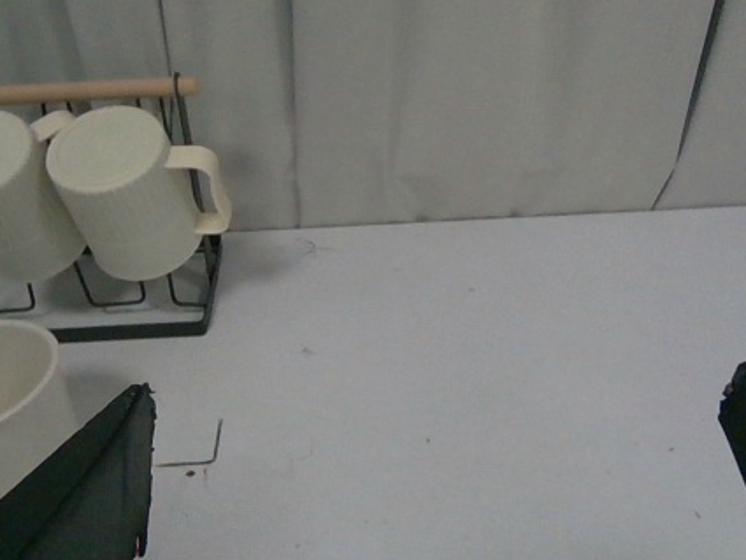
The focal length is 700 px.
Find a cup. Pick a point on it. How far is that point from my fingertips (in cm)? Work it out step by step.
Where the fingertips would meet: at (409, 388), depth ≈ 10.0 cm
Cup: at (116, 171), depth ≈ 42.2 cm
Ahead = object depth - fingertip depth = 42.2 - 10.0 = 32.2 cm
Right of the fingertips ≈ -15.2 cm
Down from the fingertips ≈ -5.9 cm
Distance = sqrt(ahead^2 + right^2 + down^2) = sqrt(32.2^2 + (-15.2)^2 + (-5.9)^2) = 36.1 cm
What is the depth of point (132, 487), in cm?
9.0
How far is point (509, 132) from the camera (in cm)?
59.5
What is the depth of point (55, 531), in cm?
7.2
